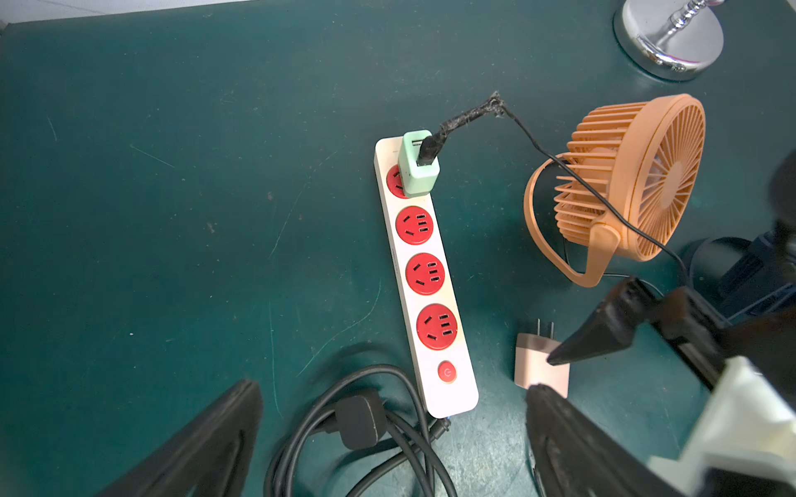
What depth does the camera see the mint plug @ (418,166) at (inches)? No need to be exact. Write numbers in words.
nine inches

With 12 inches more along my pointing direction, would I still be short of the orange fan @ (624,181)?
no

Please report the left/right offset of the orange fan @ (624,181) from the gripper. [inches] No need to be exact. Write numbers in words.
right: seven inches

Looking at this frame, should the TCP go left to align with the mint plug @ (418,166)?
no

